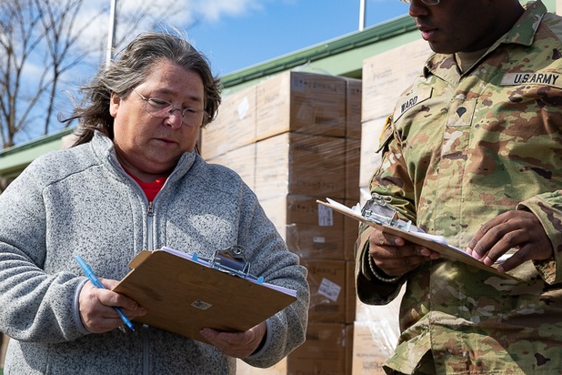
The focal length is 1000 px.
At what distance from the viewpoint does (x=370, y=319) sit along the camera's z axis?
4.73 meters

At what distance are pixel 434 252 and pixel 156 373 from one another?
78 cm

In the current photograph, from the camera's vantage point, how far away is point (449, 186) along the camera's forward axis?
7.24 feet

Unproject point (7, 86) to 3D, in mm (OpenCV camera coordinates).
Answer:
(-7525, -2775, 27847)

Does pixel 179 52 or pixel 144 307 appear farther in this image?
pixel 179 52

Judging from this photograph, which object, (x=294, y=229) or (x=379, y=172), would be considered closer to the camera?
(x=379, y=172)

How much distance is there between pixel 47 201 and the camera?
2.51 metres

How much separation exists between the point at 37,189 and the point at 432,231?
1.00 metres

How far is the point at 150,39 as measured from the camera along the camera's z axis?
2.71 m

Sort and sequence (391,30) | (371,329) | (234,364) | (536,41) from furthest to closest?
(391,30) → (371,329) → (234,364) → (536,41)

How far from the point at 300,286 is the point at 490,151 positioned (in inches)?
28.1

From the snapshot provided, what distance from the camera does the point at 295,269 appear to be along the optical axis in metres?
2.65

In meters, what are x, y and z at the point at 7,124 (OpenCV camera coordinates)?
(-7.49, -1.74, 27.77)

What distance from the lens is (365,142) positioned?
4.84 metres

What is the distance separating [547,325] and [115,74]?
1329 millimetres

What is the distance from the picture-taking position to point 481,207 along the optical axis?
7.03 feet

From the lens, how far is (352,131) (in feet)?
18.5

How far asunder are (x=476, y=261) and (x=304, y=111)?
363 cm

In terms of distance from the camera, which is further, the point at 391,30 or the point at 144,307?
the point at 391,30

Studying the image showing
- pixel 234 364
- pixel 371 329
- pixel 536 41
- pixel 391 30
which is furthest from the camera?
pixel 391 30

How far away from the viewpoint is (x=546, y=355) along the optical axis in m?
2.01

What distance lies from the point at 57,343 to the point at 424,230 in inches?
36.2

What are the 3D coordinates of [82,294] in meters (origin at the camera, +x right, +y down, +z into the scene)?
(-0.45, 0.24, 2.32)
